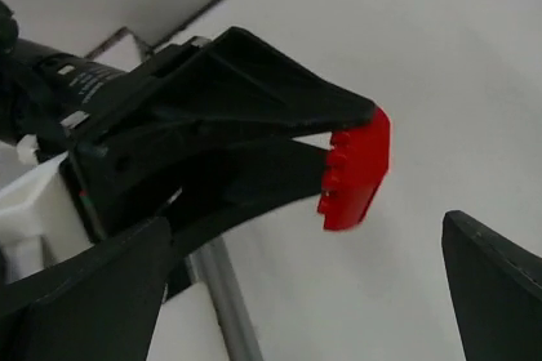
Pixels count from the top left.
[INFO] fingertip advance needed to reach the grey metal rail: 3.5 in
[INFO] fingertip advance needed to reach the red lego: 2.1 in
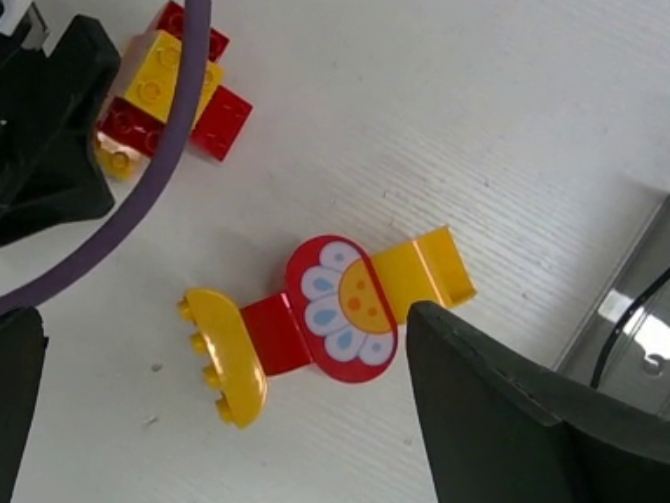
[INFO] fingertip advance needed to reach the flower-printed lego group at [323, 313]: 3.0 in
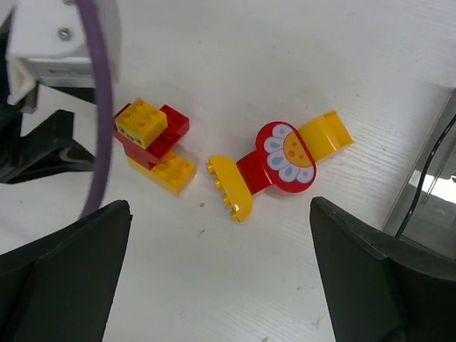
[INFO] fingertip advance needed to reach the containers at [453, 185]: 3.9 in
